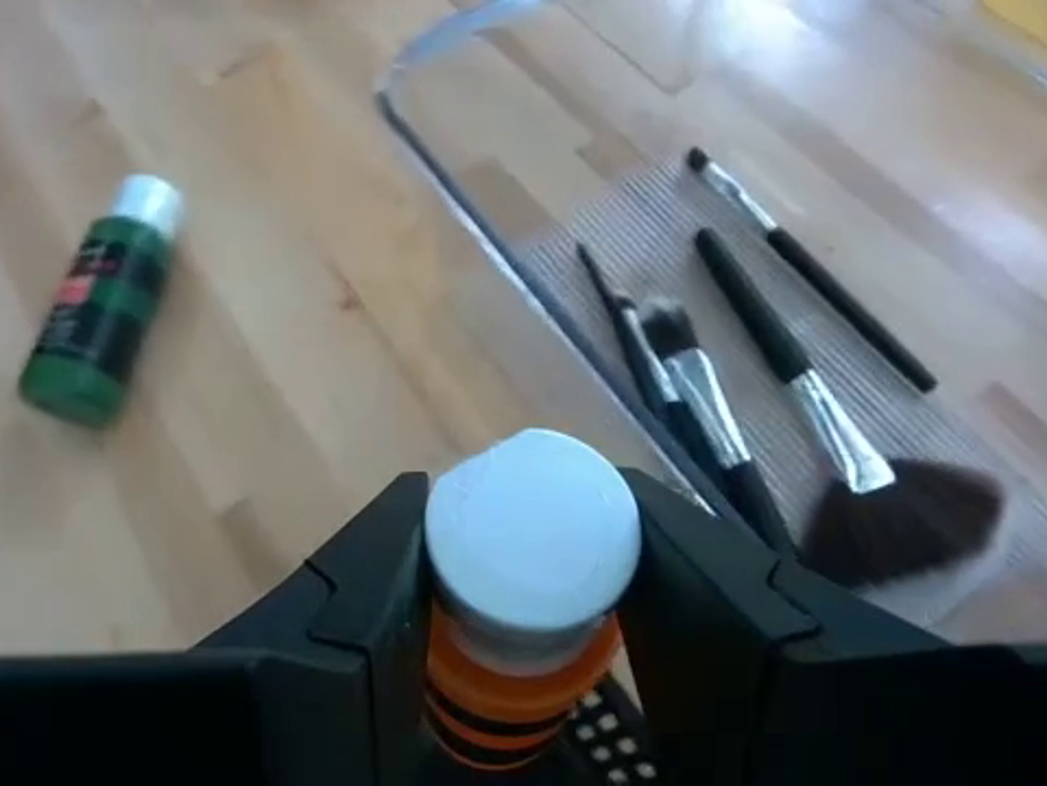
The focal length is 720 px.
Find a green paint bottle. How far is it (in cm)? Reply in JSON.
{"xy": [75, 374], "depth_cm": 25.1}
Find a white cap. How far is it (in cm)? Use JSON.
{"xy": [149, 199], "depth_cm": 28.7}
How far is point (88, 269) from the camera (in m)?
0.266
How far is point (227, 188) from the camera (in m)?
0.323
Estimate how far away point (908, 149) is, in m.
0.316
